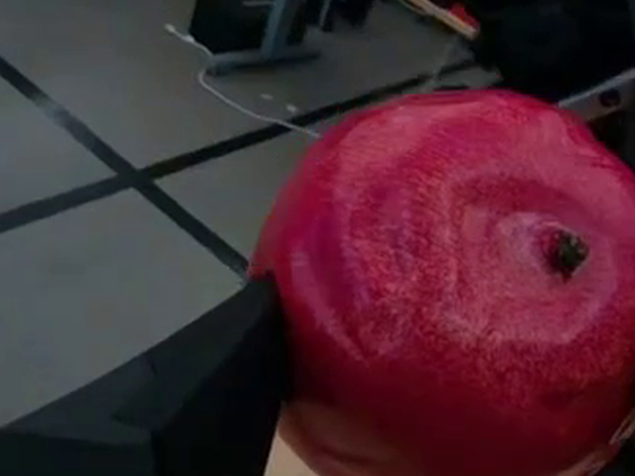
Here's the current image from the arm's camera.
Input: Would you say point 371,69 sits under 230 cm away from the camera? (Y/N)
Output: N
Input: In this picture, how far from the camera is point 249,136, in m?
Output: 2.583 m
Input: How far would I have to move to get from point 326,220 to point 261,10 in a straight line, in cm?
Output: 318.9 cm
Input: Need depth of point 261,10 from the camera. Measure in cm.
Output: 307.9 cm
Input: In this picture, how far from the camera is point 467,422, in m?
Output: 0.089 m
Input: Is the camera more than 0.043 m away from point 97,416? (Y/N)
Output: Y
